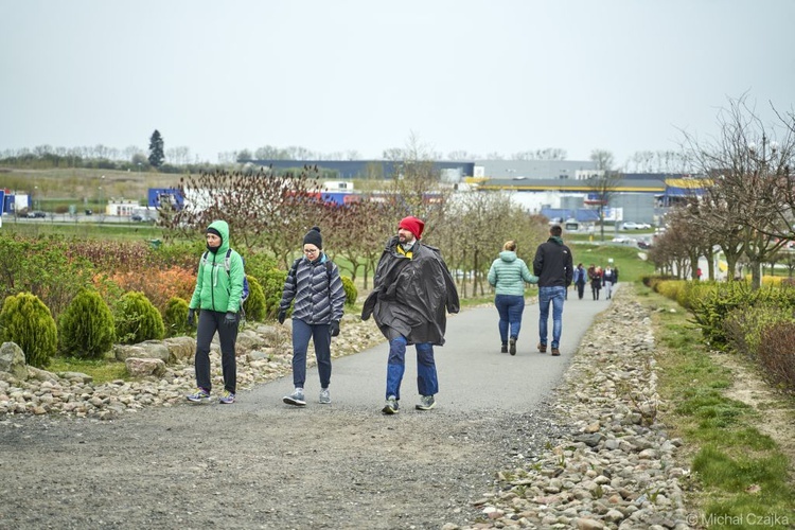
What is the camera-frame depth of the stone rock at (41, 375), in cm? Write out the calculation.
Opposite edges: (27, 371), (58, 380)
True size across the line of sight ≈ 37.1 cm
Apparent size = √((58 − 27)² + (380 − 371)²) = 32 px
Focal length ≈ 1070 px
Depth = focal length × true size ÷ apparent size = 1070 × 37.1 ÷ 32 = 1240.5 cm
